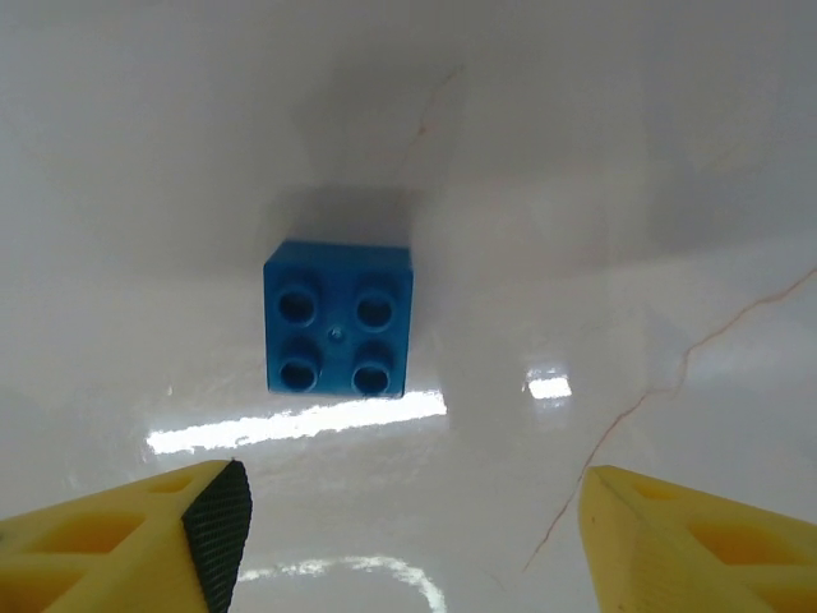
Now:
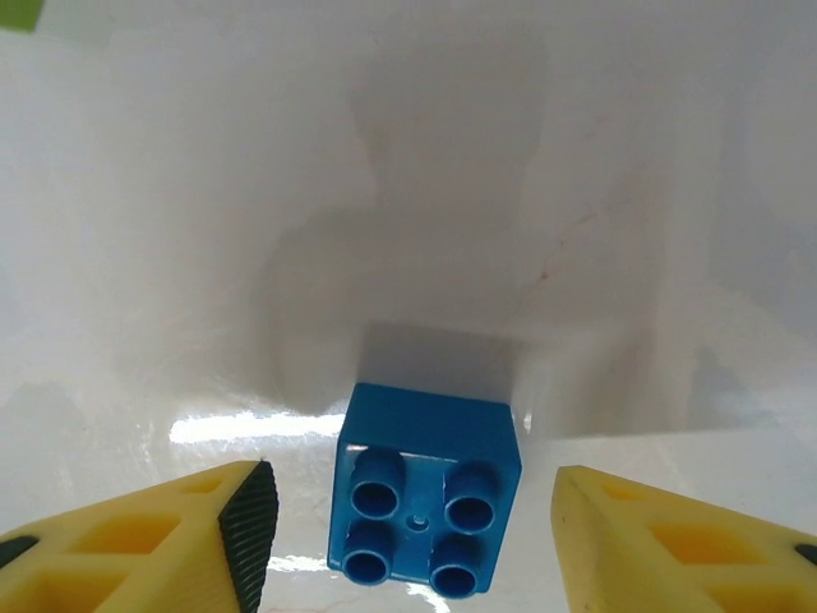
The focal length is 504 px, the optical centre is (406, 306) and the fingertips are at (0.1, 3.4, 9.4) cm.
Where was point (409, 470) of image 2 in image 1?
[325, 287]
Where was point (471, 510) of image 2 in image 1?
[376, 311]
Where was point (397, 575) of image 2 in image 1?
[326, 388]
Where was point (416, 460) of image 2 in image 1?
[329, 277]
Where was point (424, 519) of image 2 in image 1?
[341, 331]
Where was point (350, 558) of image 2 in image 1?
[283, 367]
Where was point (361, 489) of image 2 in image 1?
[284, 299]
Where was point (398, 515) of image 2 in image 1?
[319, 326]
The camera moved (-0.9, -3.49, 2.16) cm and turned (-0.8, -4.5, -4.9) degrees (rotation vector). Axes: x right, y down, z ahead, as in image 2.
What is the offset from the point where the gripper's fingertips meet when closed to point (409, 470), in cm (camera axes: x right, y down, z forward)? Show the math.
In image 1: (325, 287)
Lens distortion: small
With the camera's turn undone = (325, 287) rotated by (0.8, 4.5, 4.9) degrees = (367, 275)
Parallax in y = 275 − 470 = -195 px
Pixels from centre = 275 − 306 = -31 px
Depth = (focal length × move down − pixels from centre × move ahead) ÷ parallax = (504 × (-3.49) − (-31) × 2.16) ÷ (-195) = (-1758.96 − (-66.96)) ÷ (-195) = -1692 ÷ (-195) = 8.7 cm
Right of the camera = (x − centre x) × depth ÷ focal length = (409 − 406) × 8.7 ÷ 504 = 0.1 cm
Down from the camera = (y − centre y) × depth ÷ focal length = (470 − 306) × 8.7 ÷ 504 = 2.8 cm
From the fingertips = (right, down, depth) − fingertips = (0.1, 2.8, 8.7) − (0.1, 3.4, 9.4) = (0.0, -0.6, -0.7) cm
Between the fingers? yes
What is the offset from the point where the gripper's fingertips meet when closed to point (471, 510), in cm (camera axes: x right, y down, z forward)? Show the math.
In image 1: (376, 311)
Lens distortion: small
With the camera's turn undone = (376, 311) rotated by (0.8, 4.5, 4.9) degrees = (416, 303)
Parallax in y = 303 − 510 = -207 px
Pixels from centre = 303 − 306 = -3 px
Depth = (focal length × move down − pixels from centre × move ahead) ÷ parallax = (504 × (-3.49) − (-3) × 2.16) ÷ (-207) = (-1758.96 − (-6.48)) ÷ (-207) = -1752.48 ÷ (-207) = 8.5 cm
Right of the camera = (x − centre x) × depth ÷ focal length = (471 − 406) × 8.5 ÷ 504 = 1.1 cm
Down from the camera = (y − centre y) × depth ÷ focal length = (510 − 306) × 8.5 ÷ 504 = 3.4 cm
From the fingertips = (right, down, depth) − fingertips = (1.1, 3.4, 8.5) − (0.1, 3.4, 9.4) = (1.0, 0.0, -0.9) cm
Between the fingers? yes
